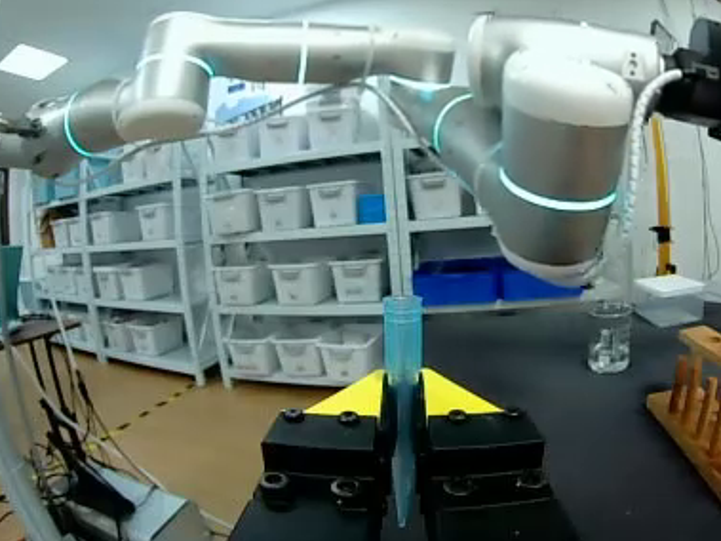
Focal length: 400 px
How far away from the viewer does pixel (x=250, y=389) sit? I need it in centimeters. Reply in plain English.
In this image, the depth of pixel (x=250, y=389) is roughly 237.9cm.
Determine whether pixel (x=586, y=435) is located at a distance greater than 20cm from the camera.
yes
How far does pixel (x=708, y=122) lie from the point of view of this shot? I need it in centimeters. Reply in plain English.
The camera is separated from pixel (x=708, y=122) by 26.0cm.
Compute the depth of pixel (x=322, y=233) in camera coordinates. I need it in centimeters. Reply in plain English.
The depth of pixel (x=322, y=233) is 211.9cm.
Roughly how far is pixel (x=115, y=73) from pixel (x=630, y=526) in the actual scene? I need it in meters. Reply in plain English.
The direct distance between pixel (x=115, y=73) and pixel (x=630, y=526) works out to 4.532m.
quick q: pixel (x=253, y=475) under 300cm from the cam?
yes
